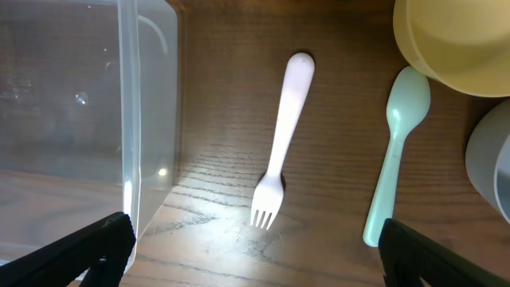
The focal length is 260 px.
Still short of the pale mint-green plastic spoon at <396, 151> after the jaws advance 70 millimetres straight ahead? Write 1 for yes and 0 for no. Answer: 1
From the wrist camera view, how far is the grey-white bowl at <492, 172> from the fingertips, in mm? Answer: 182 millimetres
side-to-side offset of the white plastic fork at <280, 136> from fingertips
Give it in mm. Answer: right: 23 millimetres
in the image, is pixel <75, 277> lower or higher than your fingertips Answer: lower
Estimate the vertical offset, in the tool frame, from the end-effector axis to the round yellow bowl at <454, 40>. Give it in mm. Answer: up: 61 millimetres
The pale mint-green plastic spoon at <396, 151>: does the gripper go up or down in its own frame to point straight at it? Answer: down
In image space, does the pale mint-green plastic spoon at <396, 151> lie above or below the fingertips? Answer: above
